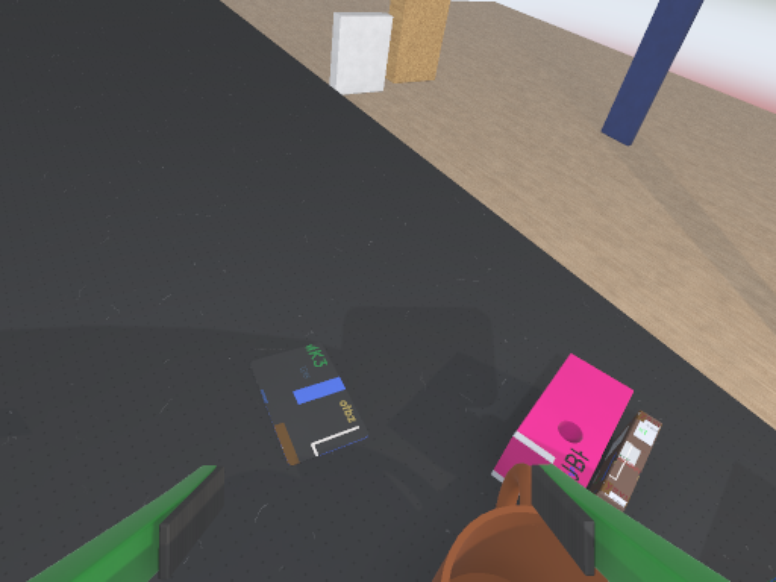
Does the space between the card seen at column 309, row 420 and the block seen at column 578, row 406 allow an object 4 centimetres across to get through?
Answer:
Yes.
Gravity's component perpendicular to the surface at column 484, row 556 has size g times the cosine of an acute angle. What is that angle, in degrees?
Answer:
90
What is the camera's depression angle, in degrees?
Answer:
41
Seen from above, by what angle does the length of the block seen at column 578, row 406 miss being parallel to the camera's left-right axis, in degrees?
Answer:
51
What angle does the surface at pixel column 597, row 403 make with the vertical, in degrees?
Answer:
90
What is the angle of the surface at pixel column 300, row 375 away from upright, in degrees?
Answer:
90
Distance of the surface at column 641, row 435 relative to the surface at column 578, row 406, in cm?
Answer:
4
